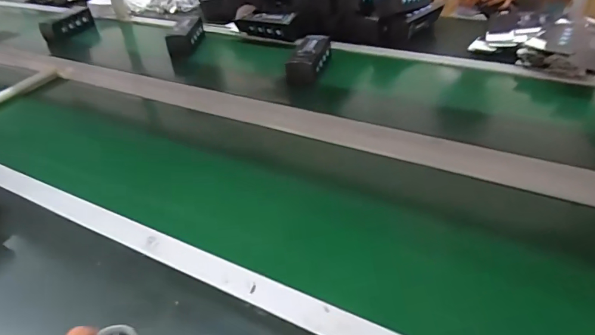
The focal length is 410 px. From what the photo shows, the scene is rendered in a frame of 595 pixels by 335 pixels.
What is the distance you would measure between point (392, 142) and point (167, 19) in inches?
40.25

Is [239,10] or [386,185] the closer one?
[386,185]

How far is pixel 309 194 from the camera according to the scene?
79.3cm

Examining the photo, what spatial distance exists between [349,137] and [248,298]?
0.376 m

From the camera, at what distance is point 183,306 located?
49.4 cm

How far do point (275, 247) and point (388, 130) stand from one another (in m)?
0.307

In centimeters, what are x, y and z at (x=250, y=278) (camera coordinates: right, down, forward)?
(-5.9, 13.9, 51.4)

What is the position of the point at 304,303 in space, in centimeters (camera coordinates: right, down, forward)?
(0.9, 16.0, 48.3)

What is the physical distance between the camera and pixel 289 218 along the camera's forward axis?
2.612 ft

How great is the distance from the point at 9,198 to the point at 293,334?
21.28 inches

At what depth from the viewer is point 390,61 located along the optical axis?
1.116 m

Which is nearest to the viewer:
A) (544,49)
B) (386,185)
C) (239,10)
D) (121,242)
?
(121,242)

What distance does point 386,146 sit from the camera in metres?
0.732

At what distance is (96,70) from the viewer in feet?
3.754

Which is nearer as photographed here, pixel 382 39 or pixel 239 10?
pixel 382 39

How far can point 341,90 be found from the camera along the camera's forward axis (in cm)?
117.2

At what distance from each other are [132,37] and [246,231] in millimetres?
999

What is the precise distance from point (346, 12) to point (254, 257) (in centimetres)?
67.1

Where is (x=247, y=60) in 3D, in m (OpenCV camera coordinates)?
(-0.177, -0.376, 1.441)

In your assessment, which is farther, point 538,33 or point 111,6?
point 111,6

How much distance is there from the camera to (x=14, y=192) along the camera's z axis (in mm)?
687

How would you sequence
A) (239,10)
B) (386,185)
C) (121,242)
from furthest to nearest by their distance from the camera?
(239,10) > (386,185) > (121,242)

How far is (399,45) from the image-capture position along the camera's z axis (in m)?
1.049
